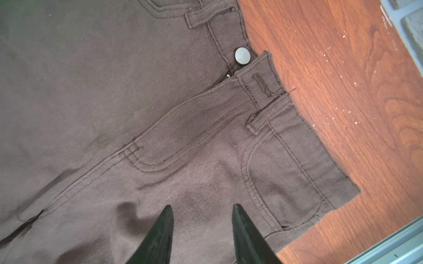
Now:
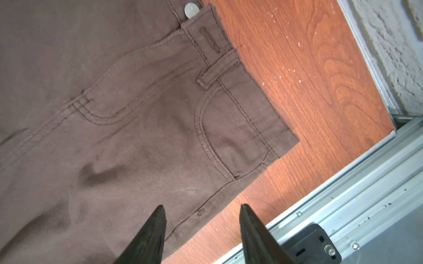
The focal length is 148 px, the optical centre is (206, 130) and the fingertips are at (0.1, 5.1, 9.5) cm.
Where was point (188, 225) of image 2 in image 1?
out of view
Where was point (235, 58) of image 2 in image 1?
[288, 102]
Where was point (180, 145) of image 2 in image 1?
[228, 194]
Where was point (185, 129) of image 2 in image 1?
[232, 175]
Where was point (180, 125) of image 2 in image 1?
[227, 171]
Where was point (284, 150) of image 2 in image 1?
[342, 201]
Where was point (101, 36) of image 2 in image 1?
[154, 84]
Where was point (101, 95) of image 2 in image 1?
[151, 143]
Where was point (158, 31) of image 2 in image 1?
[208, 77]
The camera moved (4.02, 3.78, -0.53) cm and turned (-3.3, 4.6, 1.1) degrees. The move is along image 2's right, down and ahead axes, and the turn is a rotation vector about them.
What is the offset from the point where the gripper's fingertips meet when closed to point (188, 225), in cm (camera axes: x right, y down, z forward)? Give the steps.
Same point in image 1: out of view, so can't triangulate
Estimated depth ≈ 20.3 cm
Right of the camera ≈ -2.4 cm
Down from the camera ≈ 12.1 cm
Offset = (right, down, depth) - fingertips = (-2.4, 12.1, 20.3) - (0.1, 5.1, 9.5) = (-2.5, 7.0, 10.8) cm
Between the fingers? no
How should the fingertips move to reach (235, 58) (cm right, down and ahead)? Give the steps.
Same point in image 1: (288, 102)
Lens distortion: small
With the camera's turn undone = (288, 102) rotated by (3.3, -4.6, -1.1) degrees = (273, 93)
Shift in x = 273 - 235 = 38 px
Pixels from centre = 273 - 206 = 67 px
Depth = (focal length · move right - pixels from centre · move ahead) / shift = (148 · 4.02 - 67 · (-0.53)) / 38 = (594.96 - (-35.51)) / 38 = 630.47 / 38 = 16.6 cm
Right of the camera ≈ 3.3 cm
Down from the camera ≈ -7.5 cm
Offset = (right, down, depth) - fingertips = (3.3, -7.5, 16.6) - (0.1, 5.1, 9.5) = (3.2, -12.6, 7.1) cm
Between the fingers? no
